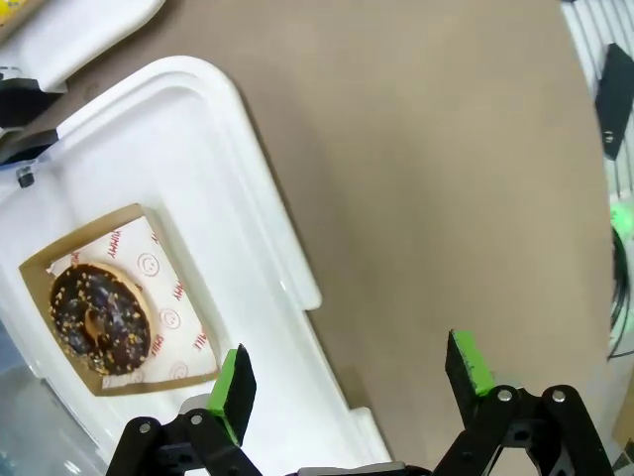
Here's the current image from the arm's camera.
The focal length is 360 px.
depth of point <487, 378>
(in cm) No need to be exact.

Around 10 cm

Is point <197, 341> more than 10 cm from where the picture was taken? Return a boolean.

True

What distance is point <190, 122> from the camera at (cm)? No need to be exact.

Around 21 cm

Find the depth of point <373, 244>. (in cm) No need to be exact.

Around 24 cm

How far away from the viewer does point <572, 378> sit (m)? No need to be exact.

Around 0.28 m

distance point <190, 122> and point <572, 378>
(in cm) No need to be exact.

Around 40 cm

